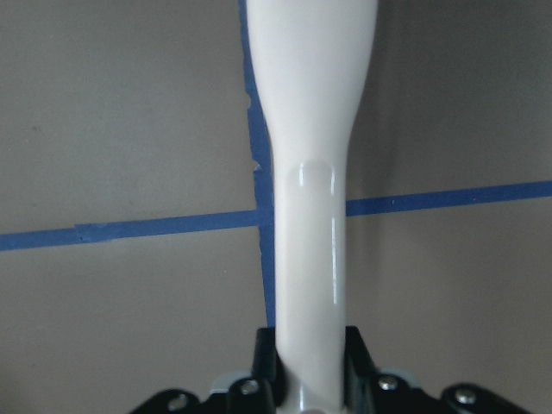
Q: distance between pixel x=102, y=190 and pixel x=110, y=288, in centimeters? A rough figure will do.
6
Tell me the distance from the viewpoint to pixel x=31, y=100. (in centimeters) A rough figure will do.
19
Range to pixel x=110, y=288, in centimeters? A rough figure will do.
23
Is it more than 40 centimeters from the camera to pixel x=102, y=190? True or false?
false
